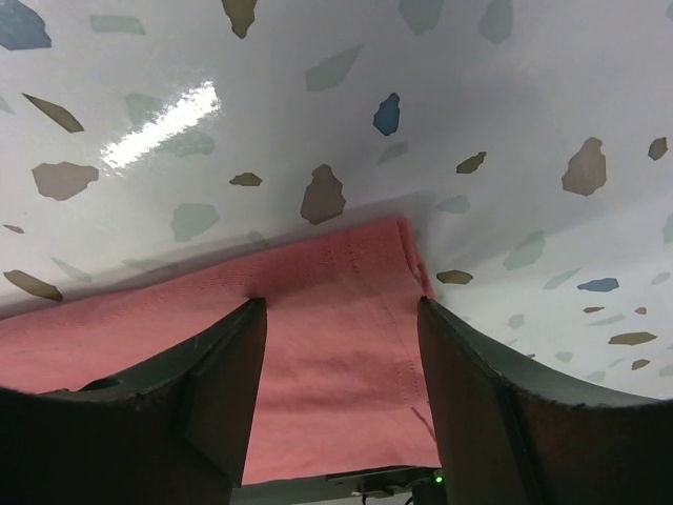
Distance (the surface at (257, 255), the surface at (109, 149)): 5 cm
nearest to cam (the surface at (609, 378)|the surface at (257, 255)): The surface at (257, 255)
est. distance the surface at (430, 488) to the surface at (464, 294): 22 cm
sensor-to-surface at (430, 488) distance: 31 cm
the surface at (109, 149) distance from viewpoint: 11 cm
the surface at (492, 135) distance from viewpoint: 11 cm
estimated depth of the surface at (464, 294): 16 cm
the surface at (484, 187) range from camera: 12 cm
